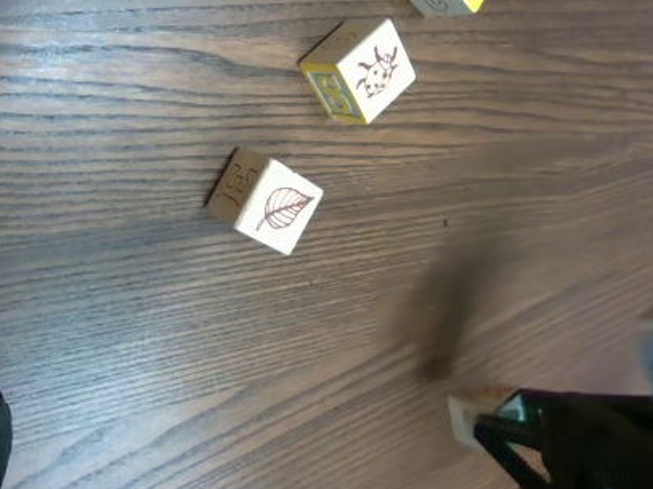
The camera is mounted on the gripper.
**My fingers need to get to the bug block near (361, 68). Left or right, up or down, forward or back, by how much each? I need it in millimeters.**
Right by 34 millimeters, up by 41 millimeters, forward by 141 millimeters

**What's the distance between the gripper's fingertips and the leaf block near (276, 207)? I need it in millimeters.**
116 millimeters

